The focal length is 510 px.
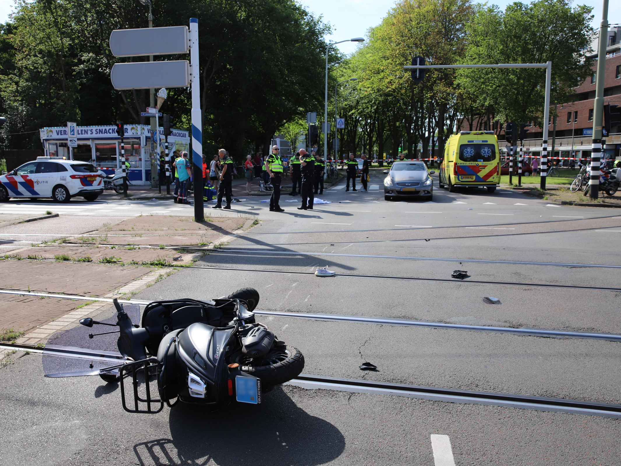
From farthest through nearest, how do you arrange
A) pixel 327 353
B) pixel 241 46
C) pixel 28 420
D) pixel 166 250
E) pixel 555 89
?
pixel 555 89
pixel 241 46
pixel 166 250
pixel 327 353
pixel 28 420

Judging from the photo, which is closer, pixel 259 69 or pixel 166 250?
pixel 166 250

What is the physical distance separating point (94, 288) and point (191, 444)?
3931 mm

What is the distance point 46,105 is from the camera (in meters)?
36.9

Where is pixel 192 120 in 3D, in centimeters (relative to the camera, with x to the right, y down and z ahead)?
(-262, -251, 1138)

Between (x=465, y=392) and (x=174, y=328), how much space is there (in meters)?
2.12

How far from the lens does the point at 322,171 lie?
22363 millimetres

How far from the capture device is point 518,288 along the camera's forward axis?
6534 millimetres

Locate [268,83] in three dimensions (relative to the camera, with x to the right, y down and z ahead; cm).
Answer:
(-297, -1050, 3592)

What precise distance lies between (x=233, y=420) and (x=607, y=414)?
246 cm

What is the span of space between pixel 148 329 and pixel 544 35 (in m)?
37.1

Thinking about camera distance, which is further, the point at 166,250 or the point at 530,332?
the point at 166,250

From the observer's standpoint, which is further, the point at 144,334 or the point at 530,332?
the point at 530,332

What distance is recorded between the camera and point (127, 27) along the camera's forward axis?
28.4m

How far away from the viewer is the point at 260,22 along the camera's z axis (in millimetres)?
31608

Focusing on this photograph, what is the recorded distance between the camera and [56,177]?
19.1 m

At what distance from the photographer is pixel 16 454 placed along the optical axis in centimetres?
290

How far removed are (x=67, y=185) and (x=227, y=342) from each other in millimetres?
18325

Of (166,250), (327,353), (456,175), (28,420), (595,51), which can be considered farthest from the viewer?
(595,51)

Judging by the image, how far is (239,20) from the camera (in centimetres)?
3079

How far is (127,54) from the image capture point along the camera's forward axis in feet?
35.7

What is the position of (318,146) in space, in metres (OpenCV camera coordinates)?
(0.61, -6.31, 37.19)

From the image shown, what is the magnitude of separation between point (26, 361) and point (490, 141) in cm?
2007
